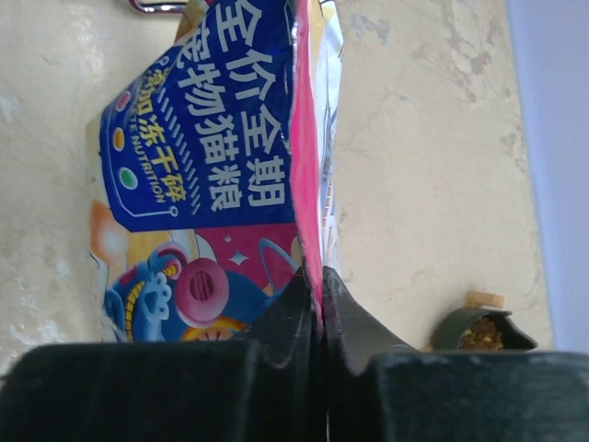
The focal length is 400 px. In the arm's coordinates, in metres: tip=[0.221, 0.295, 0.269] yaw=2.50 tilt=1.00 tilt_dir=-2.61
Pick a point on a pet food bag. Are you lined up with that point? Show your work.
Pet food bag: pixel (210, 140)
Going straight down, the gripper lands at: (177, 274)
Offset right in the image ≈ -0.031 m, ignoring height (the point only appears right of the landing spot because of the viewpoint)
Offset up in the image ≈ 0.064 m
Image right, in the arm's axes = (cos(yaw), sin(yaw)) = (cos(2.50), sin(2.50)) = (-0.801, 0.598)
Image up, in the arm's axes = (-sin(yaw), cos(yaw)) = (-0.598, -0.801)
Move = offset right · image right + offset up · image up = -0.031 · (-0.801, 0.598) + 0.064 · (-0.598, -0.801) = (-0.013, -0.070) m
Target = tip + move = (0.221, 0.295) + (-0.013, -0.070) = (0.208, 0.225) m
Distance to move = √((-0.013)² + (-0.070)²) = 0.071 m
Lined up (within 0.02 m)? 0.071 ≥ 0.02, so no
